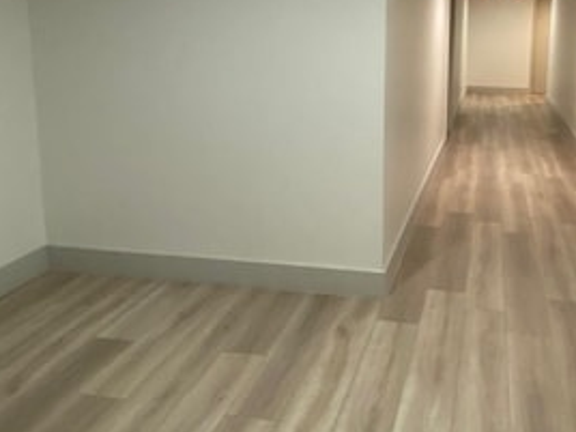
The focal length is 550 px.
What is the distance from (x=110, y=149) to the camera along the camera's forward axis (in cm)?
324

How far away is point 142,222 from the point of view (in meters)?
3.32

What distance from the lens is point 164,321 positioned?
2.94 m

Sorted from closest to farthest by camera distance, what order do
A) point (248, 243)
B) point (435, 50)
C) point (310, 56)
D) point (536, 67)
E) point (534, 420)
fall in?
point (534, 420)
point (310, 56)
point (248, 243)
point (435, 50)
point (536, 67)

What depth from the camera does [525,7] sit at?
941cm

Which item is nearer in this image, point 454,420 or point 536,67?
point 454,420

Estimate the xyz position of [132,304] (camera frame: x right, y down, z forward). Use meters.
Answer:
(-0.72, 0.39, 3.14)

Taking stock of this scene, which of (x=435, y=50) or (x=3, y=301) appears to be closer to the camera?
(x=3, y=301)

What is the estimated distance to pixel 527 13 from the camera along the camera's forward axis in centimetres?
941

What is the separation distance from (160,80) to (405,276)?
5.59 feet

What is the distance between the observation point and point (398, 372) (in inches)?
92.7

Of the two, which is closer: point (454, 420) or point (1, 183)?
point (454, 420)

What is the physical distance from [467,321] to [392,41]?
143 centimetres

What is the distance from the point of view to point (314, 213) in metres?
2.94

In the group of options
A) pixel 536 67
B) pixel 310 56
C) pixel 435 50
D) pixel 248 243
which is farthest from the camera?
pixel 536 67

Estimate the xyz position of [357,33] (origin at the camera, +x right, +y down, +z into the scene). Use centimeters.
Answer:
(34, -89, 253)

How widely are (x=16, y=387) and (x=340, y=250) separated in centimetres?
142

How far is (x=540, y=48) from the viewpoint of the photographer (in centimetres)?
943

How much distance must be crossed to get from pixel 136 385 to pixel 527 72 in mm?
9619

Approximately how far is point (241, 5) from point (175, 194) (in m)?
1.09

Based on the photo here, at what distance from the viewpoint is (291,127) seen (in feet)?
9.28

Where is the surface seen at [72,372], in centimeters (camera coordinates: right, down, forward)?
(-80, 58, 261)

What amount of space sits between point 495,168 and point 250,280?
303 centimetres
